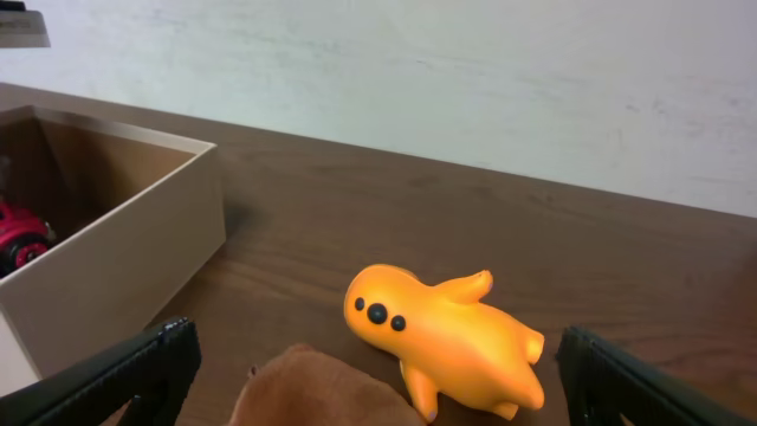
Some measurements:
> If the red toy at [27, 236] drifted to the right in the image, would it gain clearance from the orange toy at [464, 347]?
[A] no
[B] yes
A
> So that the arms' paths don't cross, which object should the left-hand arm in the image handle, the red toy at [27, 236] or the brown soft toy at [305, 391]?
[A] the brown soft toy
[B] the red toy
B
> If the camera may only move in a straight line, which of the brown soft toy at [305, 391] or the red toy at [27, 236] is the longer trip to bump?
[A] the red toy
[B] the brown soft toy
A
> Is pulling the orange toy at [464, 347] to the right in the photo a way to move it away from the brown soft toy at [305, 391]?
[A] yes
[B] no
A
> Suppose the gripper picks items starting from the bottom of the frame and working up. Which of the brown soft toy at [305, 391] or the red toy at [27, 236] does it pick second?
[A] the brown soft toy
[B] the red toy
B
